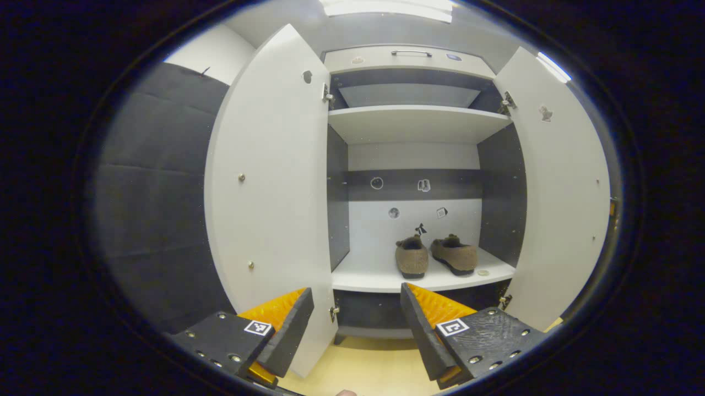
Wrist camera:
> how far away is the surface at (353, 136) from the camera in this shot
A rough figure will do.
around 525 mm
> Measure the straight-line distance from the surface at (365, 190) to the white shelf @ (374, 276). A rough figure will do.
around 331 mm
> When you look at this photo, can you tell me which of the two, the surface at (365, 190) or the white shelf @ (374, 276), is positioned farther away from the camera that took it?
the surface at (365, 190)
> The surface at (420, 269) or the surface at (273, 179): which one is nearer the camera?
the surface at (273, 179)
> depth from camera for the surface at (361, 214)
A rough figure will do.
around 616 mm
